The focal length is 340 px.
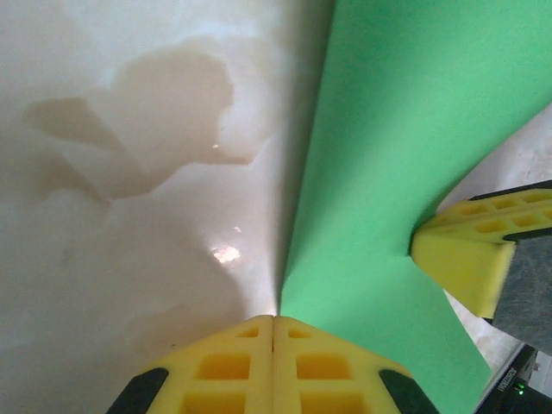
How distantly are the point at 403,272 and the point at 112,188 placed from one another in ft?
0.425

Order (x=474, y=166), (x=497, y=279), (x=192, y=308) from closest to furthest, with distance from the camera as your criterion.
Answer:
(x=192, y=308) < (x=497, y=279) < (x=474, y=166)

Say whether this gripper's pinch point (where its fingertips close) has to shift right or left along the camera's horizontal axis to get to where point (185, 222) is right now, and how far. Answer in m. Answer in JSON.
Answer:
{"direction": "left", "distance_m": 0.020}

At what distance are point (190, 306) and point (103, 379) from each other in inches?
0.95

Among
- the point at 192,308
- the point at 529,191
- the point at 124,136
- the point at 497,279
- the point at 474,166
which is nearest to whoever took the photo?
the point at 124,136

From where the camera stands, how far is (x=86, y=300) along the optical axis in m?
0.069

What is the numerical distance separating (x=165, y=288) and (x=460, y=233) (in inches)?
4.50

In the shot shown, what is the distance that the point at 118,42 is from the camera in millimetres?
61

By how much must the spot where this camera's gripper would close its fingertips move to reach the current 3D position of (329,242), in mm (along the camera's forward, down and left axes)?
(17, -24, -19)

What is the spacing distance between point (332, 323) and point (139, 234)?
0.083 metres

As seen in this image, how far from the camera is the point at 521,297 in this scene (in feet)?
0.399

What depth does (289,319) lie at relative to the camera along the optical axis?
89 millimetres

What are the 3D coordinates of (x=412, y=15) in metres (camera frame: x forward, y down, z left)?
(0.093, -0.054, -0.040)

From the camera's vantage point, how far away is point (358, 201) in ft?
0.372

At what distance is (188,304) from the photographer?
0.085 meters

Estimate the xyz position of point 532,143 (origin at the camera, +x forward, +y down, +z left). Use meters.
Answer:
(0.231, -0.046, -0.180)

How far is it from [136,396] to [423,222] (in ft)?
0.449

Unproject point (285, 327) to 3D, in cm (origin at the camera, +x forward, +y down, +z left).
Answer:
(8.3, 2.9, -0.4)

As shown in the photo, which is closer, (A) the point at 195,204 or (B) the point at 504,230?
(A) the point at 195,204

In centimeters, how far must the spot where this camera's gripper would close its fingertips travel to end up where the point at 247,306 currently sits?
1.1

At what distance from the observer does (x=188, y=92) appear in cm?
7.1

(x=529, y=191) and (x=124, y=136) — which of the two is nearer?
(x=124, y=136)

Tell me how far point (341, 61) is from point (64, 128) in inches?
2.79

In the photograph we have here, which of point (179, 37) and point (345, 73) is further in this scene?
point (345, 73)

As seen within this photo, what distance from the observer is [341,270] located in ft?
0.396

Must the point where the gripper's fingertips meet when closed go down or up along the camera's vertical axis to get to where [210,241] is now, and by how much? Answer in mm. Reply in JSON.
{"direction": "up", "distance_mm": 26}

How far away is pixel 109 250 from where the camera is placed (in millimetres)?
69
